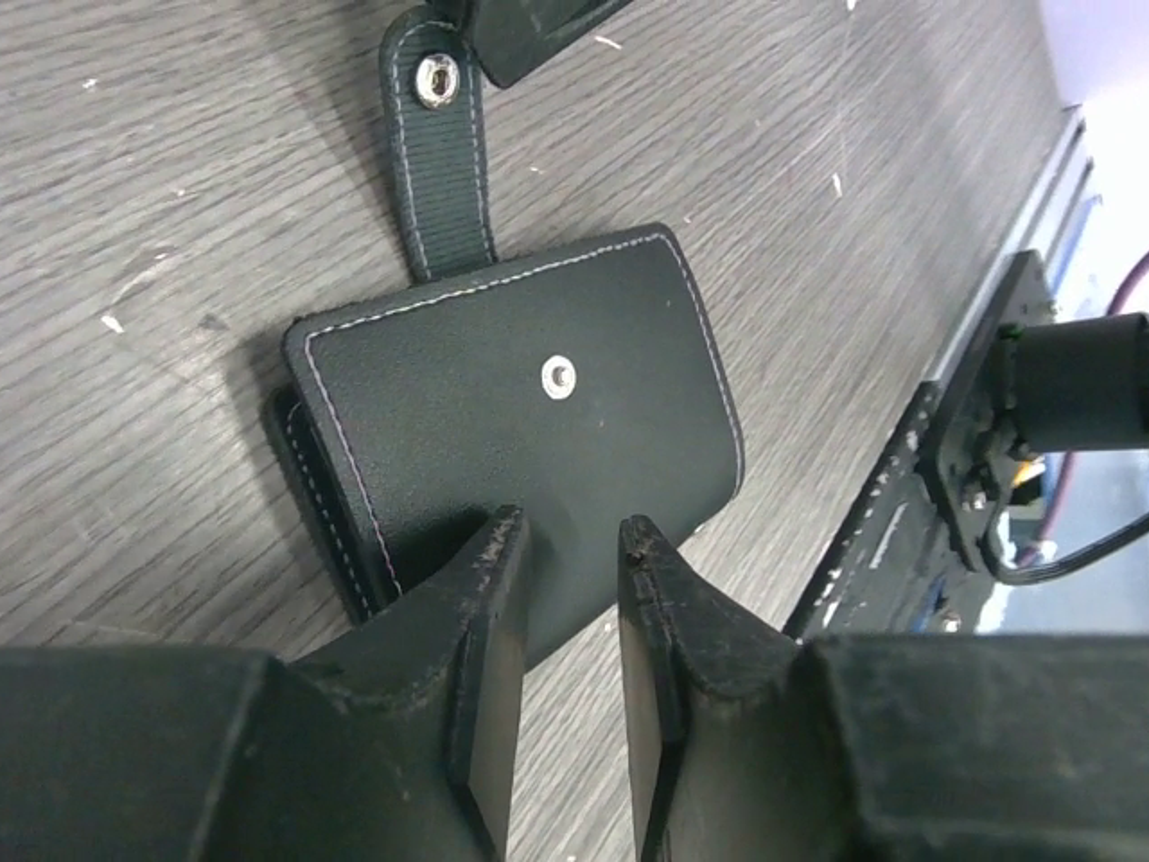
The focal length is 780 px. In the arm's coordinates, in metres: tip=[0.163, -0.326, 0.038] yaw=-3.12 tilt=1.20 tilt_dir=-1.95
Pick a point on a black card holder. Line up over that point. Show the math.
Black card holder: pixel (517, 385)
Spot straight below the gripper: (490, 531)
Error right in the picture: about -0.007 m (as if seen from straight overhead; perspective puts the point's pixel right of the landing spot)
Error up in the picture: about 0.028 m
Picture right, in the arm's axes = (cos(yaw), sin(yaw)) = (cos(-3.12), sin(-3.12)) = (-1.000, -0.022)
Picture up, in the arm's axes = (-sin(yaw), cos(yaw)) = (0.022, -1.000)
Move = error right * picture right + error up * picture up = -0.007 * (-1.000, -0.022) + 0.028 * (0.022, -1.000) = (0.008, -0.028) m
Goal = tip + move = (0.163, -0.326) + (0.008, -0.028) = (0.171, -0.354) m
Length of the move = sqrt(0.008^2 + (-0.028)^2) = 0.029 m
Lined up already (within 0.02 m)? 0.029 >= 0.02, so no
